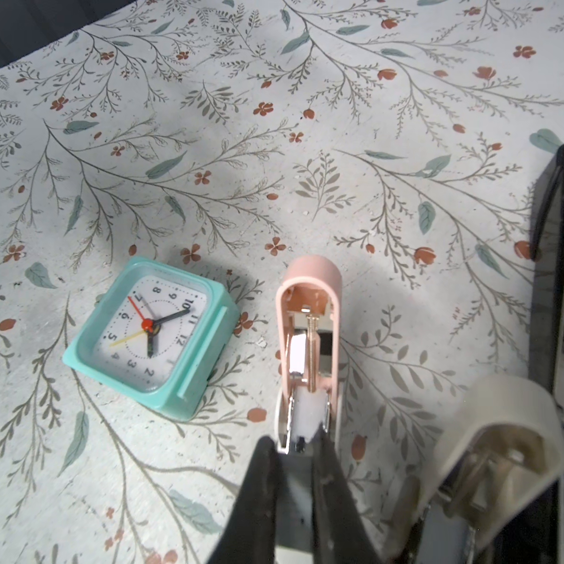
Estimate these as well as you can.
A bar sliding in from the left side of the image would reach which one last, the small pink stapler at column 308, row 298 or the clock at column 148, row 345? the small pink stapler
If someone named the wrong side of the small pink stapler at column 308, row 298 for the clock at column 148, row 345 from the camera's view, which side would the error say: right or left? right
